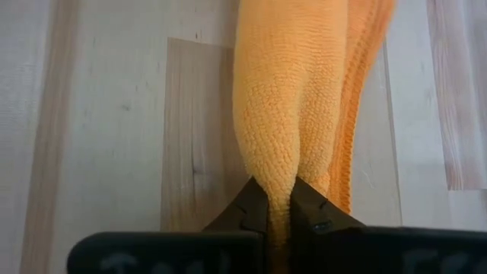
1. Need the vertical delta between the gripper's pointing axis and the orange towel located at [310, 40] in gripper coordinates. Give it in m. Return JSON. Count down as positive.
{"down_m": -0.058}
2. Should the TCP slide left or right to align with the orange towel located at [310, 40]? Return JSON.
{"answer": "right"}
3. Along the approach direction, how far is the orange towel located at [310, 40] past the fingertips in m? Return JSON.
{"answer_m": 0.012}
